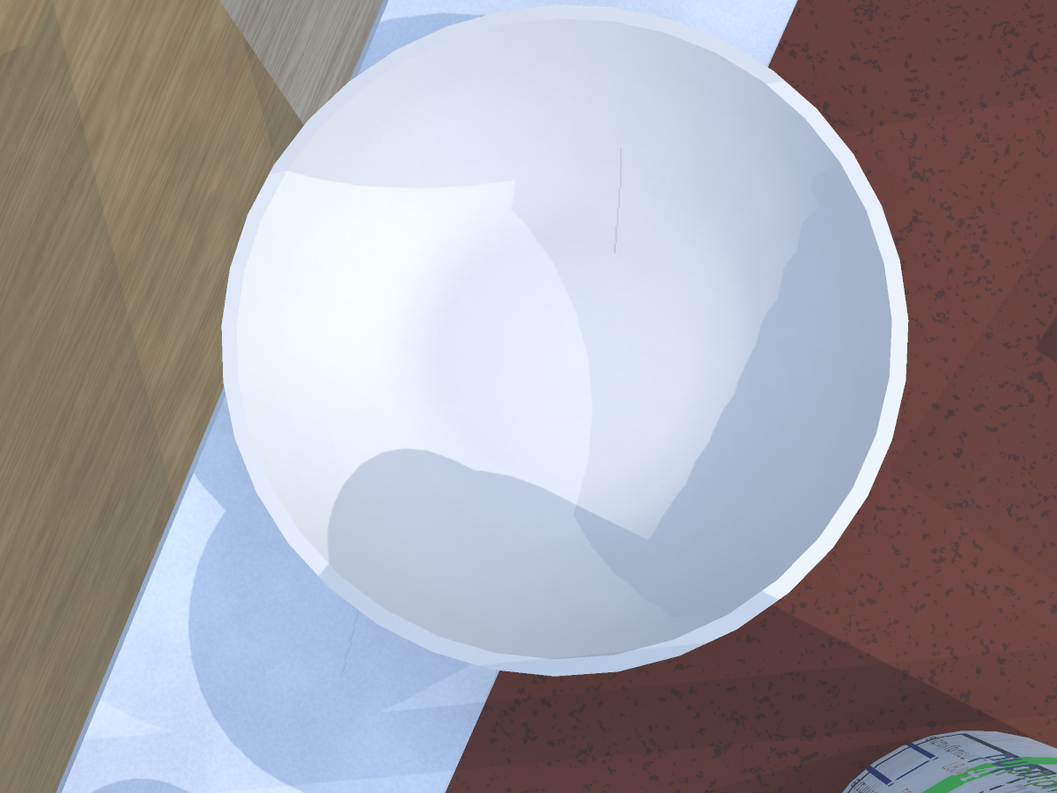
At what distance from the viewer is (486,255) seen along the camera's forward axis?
238 millimetres

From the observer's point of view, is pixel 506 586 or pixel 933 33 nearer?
pixel 506 586

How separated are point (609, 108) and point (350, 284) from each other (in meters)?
0.067

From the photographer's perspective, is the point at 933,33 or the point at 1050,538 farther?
the point at 933,33

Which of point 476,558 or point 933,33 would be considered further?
point 933,33

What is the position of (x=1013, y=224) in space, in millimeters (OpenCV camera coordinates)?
(106, -38, 235)

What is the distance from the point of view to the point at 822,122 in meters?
0.207

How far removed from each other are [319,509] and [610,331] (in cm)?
7.3

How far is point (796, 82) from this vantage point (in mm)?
244

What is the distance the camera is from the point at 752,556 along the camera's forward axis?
0.670 ft

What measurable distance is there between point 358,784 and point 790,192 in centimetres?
15.2

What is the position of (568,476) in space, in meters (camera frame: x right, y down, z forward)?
(0.009, 0.017, 0.229)

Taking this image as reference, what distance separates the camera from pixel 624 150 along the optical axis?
0.233 metres

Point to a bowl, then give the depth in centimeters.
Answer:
(565, 340), 23.4 centimeters

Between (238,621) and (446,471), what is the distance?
5.6 cm

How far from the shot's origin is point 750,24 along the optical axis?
9.74 inches

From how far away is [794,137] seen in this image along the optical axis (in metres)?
0.212

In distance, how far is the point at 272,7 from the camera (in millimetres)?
1156
